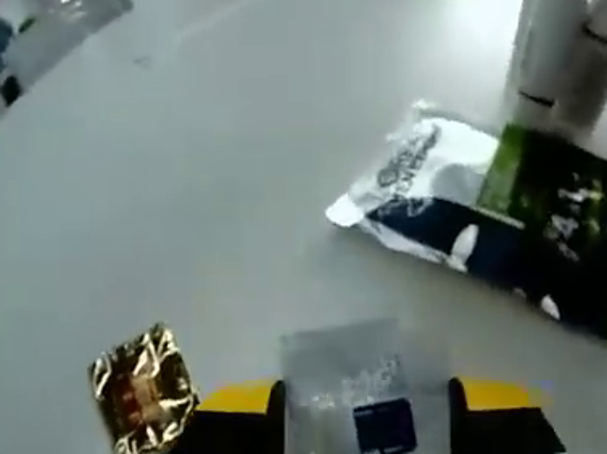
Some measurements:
How far into the scene is the spot at pixel <340, 81>, counting from the camera, in centimetres? The depth of the spot at pixel <340, 81> is 24.6 cm.
Which one is closer up, the spot at pixel <379, 396> or the spot at pixel <382, 163>? Looking at the spot at pixel <379, 396> and the spot at pixel <382, 163>, what sits nearer the lens is the spot at pixel <379, 396>.
Please report the distance between the lens and the spot at pixel <456, 255>. Report lengths in centimetres. Measured from the camera, the spot at pixel <456, 255> is 14.3 cm away.
